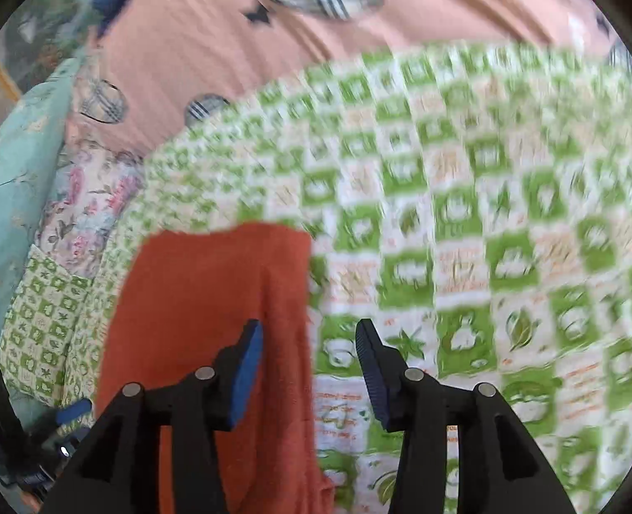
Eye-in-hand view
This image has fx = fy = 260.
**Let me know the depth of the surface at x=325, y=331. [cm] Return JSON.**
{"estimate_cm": 17.6}

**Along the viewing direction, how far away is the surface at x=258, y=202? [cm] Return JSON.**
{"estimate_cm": 26.4}

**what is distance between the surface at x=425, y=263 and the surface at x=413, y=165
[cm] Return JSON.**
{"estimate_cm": 9.2}

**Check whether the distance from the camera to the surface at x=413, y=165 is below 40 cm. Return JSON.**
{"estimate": true}

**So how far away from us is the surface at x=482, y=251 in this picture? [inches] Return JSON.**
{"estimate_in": 6.0}

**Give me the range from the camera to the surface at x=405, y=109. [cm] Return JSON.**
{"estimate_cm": 23.3}

